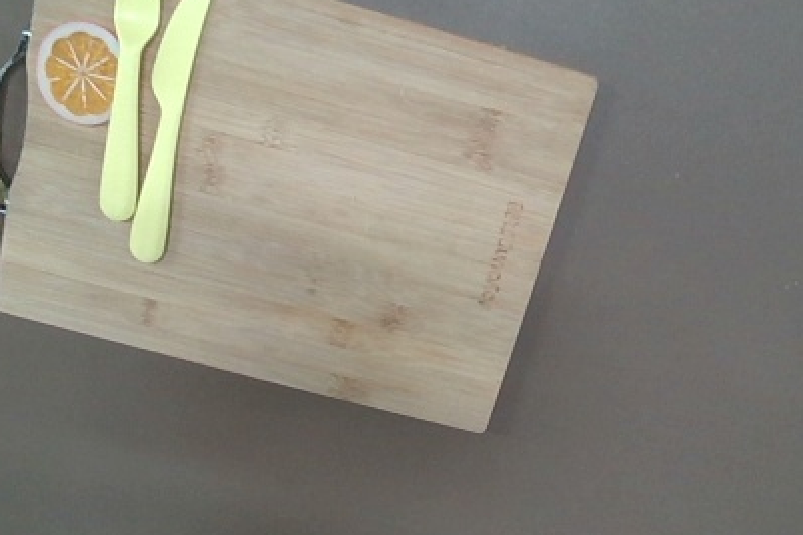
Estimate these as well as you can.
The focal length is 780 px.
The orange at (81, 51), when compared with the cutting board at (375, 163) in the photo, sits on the left.
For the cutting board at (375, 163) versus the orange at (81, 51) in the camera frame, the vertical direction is down.
